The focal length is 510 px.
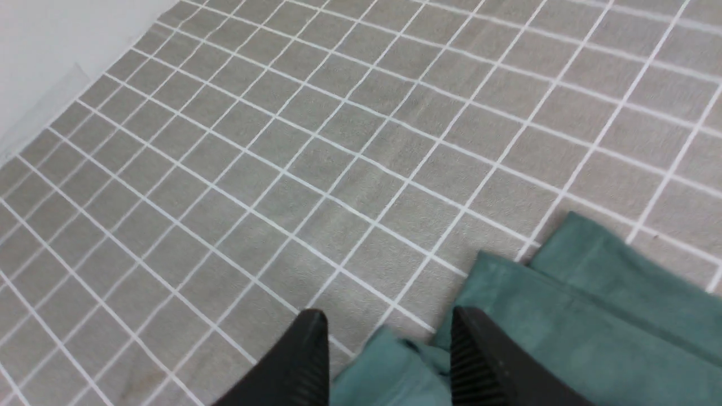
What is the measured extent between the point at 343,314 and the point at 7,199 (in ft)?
1.232

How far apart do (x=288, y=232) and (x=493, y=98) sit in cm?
18.6

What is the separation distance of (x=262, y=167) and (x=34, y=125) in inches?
11.21

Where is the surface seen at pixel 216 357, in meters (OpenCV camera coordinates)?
(-0.103, 0.096, 0.340)

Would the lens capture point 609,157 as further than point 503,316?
Yes

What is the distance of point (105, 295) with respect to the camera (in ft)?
1.298

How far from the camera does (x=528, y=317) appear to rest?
293 millimetres

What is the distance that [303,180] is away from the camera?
15.87 inches

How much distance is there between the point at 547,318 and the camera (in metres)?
0.290

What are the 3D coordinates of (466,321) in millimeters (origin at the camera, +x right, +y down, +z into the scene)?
(19, 22, 105)

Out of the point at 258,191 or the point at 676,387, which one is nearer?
the point at 676,387

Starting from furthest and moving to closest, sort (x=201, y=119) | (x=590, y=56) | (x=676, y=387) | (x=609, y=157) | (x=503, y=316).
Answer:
(x=201, y=119), (x=590, y=56), (x=609, y=157), (x=503, y=316), (x=676, y=387)

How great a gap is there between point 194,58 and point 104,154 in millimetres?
133

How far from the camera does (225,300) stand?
1.192ft

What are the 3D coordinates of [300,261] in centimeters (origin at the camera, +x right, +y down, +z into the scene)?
(-5.1, 3.5, 36.3)

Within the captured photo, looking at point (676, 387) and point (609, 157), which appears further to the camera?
point (609, 157)

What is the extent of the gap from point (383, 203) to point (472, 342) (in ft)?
0.907

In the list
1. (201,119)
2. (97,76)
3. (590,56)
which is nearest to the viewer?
(590,56)

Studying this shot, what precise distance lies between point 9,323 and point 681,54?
547mm

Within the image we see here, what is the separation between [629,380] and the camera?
25.9 cm

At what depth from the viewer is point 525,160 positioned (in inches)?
14.01

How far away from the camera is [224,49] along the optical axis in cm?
52.8

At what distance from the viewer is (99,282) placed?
40.5 cm
